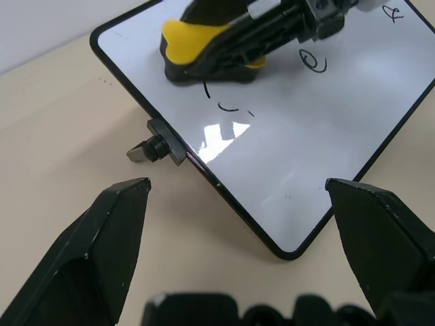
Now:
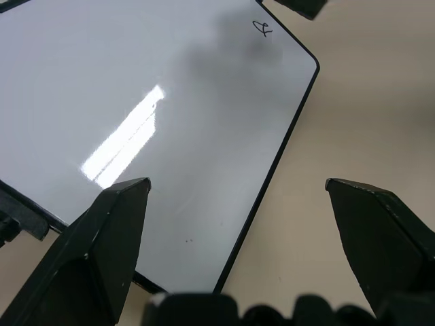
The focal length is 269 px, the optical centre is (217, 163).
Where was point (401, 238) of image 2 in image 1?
on the gripper
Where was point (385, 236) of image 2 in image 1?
on the gripper
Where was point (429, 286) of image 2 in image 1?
on the gripper
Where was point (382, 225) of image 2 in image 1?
on the gripper
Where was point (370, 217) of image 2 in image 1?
on the gripper
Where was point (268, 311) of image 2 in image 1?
on the gripper
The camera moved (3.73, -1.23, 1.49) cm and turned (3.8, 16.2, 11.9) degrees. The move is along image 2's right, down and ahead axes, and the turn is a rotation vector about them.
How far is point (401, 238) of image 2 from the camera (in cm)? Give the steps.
In image 1: it moves with the camera, so can't triangulate
Depth ≈ 6.5 cm
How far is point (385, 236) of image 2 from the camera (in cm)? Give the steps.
In image 1: it moves with the camera, so can't triangulate
Depth ≈ 7.0 cm
